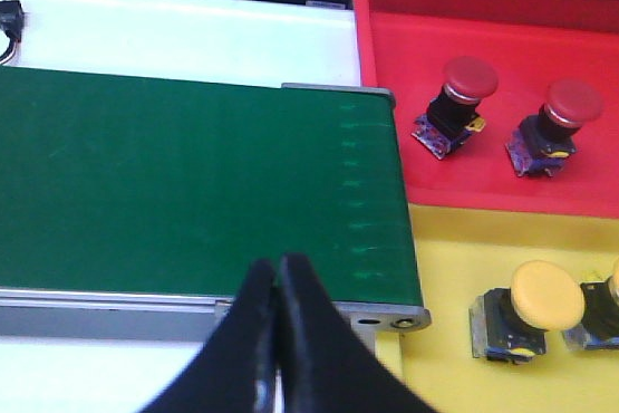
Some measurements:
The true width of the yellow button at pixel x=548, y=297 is 3.7 centimeters.
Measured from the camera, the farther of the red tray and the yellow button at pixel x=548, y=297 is the red tray.
